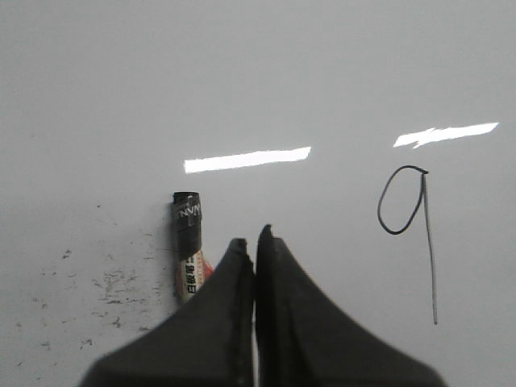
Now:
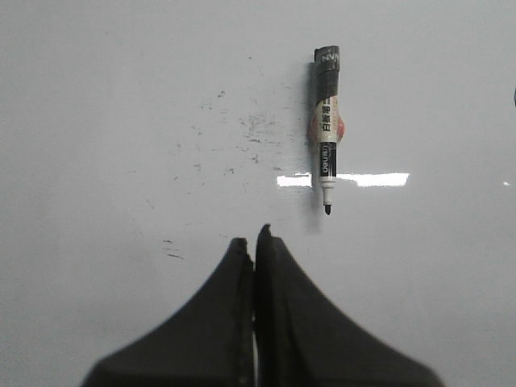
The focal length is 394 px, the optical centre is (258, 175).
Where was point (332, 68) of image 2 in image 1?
[193, 223]
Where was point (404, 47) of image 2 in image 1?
[270, 174]
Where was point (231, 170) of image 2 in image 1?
[89, 341]
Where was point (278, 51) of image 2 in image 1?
[132, 194]
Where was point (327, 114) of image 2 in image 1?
[192, 274]
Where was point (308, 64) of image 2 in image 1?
[168, 204]
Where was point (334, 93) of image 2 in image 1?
[198, 249]
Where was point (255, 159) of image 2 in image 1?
[117, 323]
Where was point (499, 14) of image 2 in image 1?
[359, 130]
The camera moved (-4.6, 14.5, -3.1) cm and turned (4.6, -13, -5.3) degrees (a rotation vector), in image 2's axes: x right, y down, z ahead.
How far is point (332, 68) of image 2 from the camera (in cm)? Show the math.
Same point in image 1: (193, 223)
Lens distortion: small
With the camera's turn undone = (193, 223) rotated by (-4.6, 13, 5.3) degrees = (277, 253)
Shift in y = 253 - 68 = 185 px
Pixels from centre = 253 - 175 = 78 px
Depth = (focal length * move down - pixels from centre * move ahead) / shift = (394 * 14.5 - 78 * (-3.1)) / 185 = (5713 - (-241.8)) / 185 = 5954.8 / 185 = 32.2 cm
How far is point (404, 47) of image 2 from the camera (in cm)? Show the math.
Same point in image 1: (270, 174)
Lens distortion: small
With the camera's turn undone = (270, 174) rotated by (-4.6, 13, 5.3) degrees = (360, 212)
Shift in y = 212 - 47 = 165 px
Pixels from centre = 212 - 175 = 37 px
Depth = (focal length * move down - pixels from centre * move ahead) / shift = (394 * 14.5 - 37 * (-3.1)) / 165 = (5713 - (-114.7)) / 165 = 5827.7 / 165 = 35.3 cm
